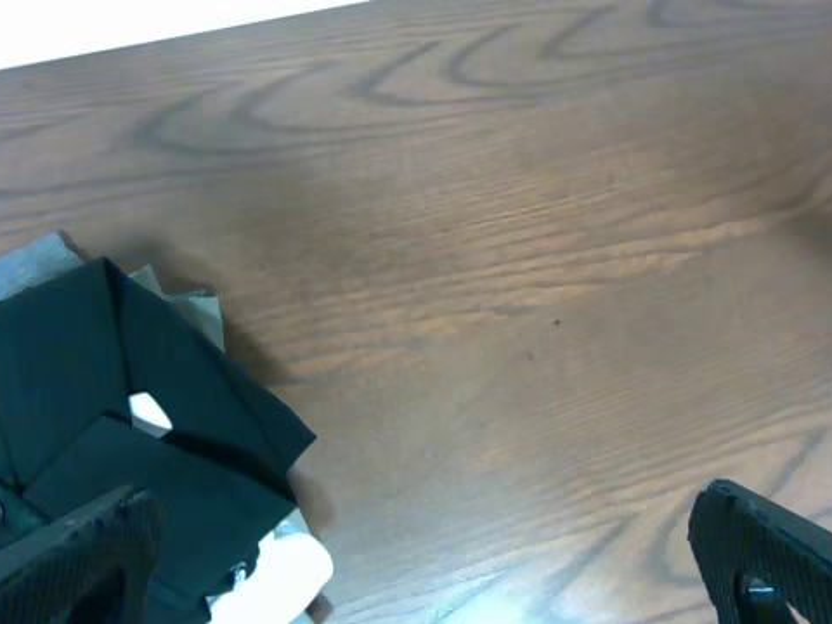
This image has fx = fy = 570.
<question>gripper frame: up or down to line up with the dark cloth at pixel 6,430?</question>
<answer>Down</answer>
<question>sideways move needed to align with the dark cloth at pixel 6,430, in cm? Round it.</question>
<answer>21 cm left</answer>
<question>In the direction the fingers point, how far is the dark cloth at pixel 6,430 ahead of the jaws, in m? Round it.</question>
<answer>About 0.15 m</answer>
